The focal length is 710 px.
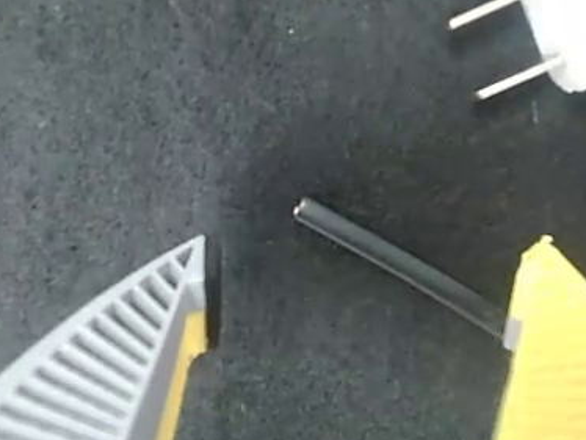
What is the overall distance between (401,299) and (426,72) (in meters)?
0.04

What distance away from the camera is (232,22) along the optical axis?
121 millimetres

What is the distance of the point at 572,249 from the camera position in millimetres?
135

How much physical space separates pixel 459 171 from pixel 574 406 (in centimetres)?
4.7

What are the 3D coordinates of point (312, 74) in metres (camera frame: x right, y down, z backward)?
(0.004, -0.026, -0.124)

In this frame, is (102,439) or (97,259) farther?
(97,259)

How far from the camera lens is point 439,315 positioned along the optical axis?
0.14 metres

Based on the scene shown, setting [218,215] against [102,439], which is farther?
[218,215]

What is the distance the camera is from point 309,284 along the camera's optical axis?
0.14 meters

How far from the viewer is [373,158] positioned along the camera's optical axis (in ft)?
0.42

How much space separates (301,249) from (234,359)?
26 millimetres

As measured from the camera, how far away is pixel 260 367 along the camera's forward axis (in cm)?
14.1

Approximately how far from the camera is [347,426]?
145mm

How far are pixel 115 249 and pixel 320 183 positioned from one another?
4.1 centimetres

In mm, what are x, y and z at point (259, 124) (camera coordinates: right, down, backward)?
(-6, -17, -127)

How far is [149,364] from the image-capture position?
0.10m

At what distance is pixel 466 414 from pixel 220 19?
8.9cm

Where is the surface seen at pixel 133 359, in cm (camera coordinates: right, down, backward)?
(-2.1, 1.8, -9.6)

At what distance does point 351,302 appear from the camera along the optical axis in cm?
13.8

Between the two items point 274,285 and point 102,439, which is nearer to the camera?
point 102,439
